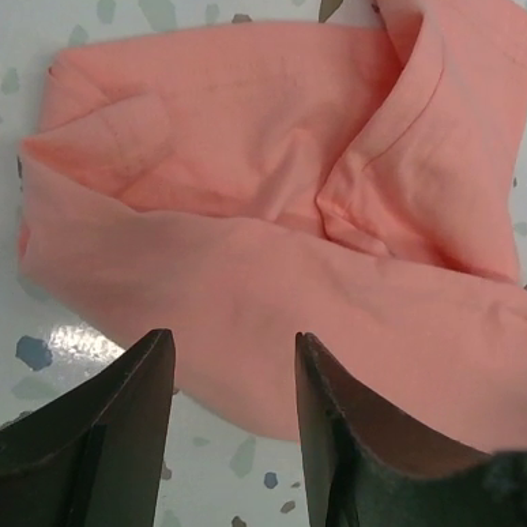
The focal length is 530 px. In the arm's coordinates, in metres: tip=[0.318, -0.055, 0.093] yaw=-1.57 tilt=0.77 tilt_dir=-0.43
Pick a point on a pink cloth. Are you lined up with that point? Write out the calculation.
Pink cloth: pixel (240, 187)
Going straight down, the gripper lands at: (178, 294)
Offset right in the picture ≈ 0.035 m
Offset up in the picture ≈ 0.039 m
Picture right, in the arm's axes = (cos(yaw), sin(yaw)) = (cos(-1.57), sin(-1.57)) = (0.001, -1.000)
Picture up, in the arm's axes = (-sin(yaw), cos(yaw)) = (1.000, 0.001)
Move = offset right × picture right + offset up × picture up = 0.035 × (0.001, -1.000) + 0.039 × (1.000, 0.001) = (0.039, -0.035) m
Goal = tip + move = (0.318, -0.055) + (0.039, -0.035) = (0.357, -0.090) m
Distance to move = √(0.039² + (-0.035)²) = 0.052 m
Lined up (within 0.02 m)? 0.052 ≥ 0.02, so no
